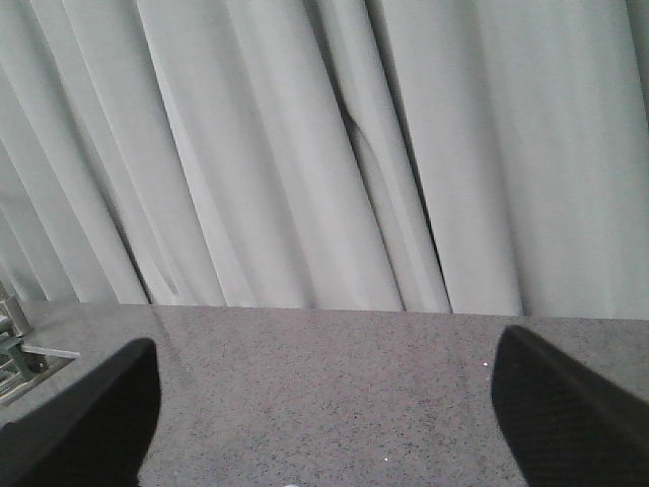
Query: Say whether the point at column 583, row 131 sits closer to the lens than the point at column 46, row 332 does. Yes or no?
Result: Yes
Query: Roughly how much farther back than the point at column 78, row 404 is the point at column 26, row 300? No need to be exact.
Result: 126 cm
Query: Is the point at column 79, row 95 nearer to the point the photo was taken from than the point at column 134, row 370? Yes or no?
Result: No
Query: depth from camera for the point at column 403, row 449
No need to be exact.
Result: 50 cm
